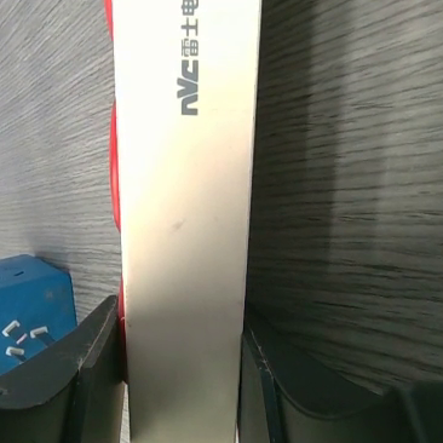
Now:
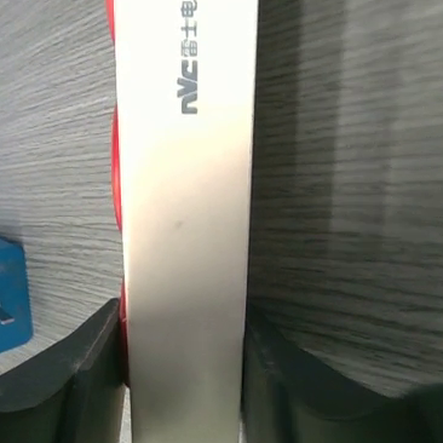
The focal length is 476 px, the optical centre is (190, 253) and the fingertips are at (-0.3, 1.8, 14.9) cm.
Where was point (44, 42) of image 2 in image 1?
[81, 74]
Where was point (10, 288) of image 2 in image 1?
[58, 314]
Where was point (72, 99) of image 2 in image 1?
[107, 128]
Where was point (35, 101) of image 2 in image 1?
[76, 130]
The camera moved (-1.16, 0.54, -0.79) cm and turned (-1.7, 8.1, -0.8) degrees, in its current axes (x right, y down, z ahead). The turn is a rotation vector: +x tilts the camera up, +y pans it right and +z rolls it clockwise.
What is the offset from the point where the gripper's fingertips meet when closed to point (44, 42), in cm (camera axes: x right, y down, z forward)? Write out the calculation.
In image 1: (81, 74)
Lens distortion: small
Corrected for the turn = (81, 74) rotated by (1.7, -8.1, 0.8) degrees = (8, 47)
Shift in x = 8 - 44 = -36 px
Pixels from centre = 8 - 190 = -182 px
Depth = (focal length * move right - pixels from centre * move ahead) / shift = (476 * (-1.16) - (-182) * (-0.79)) / (-36) = (-552.16 - 143.78) / (-36) = -695.94 / (-36) = 19.3 cm
Right of the camera = (x - centre x) * depth / focal length = (44 - 190) * 19.3 / 476 = -5.9 cm
Down from the camera = (y - centre y) * depth / focal length = (42 - 253) * 19.3 / 476 = -8.6 cm
From the fingertips = (right, down, depth) - fingertips = (-5.9, -8.6, 19.3) - (-0.3, 1.8, 14.9) = (-5.6, -10.4, 4.4) cm
Between the fingers? no
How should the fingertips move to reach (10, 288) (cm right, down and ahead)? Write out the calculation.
In image 1: (58, 314)
Lens distortion: small
Corrected for the turn = (58, 314) rotated by (1.7, -8.1, 0.8) degrees = (-18, 300)
Shift in x = -18 - 10 = -28 px
Pixels from centre = -18 - 190 = -208 px
Depth = (focal length * move right - pixels from centre * move ahead) / shift = (476 * (-1.16) - (-208) * (-0.79)) / (-28) = (-552.16 - 164.32) / (-28) = -716.48 / (-28) = 25.6 cm
Right of the camera = (x - centre x) * depth / focal length = (10 - 190) * 25.6 / 476 = -9.7 cm
Down from the camera = (y - centre y) * depth / focal length = (288 - 253) * 25.6 / 476 = 1.9 cm
From the fingertips = (right, down, depth) - fingertips = (-9.7, 1.9, 25.6) - (-0.3, 1.8, 14.9) = (-9.4, 0.1, 10.7) cm
Between the fingers? no
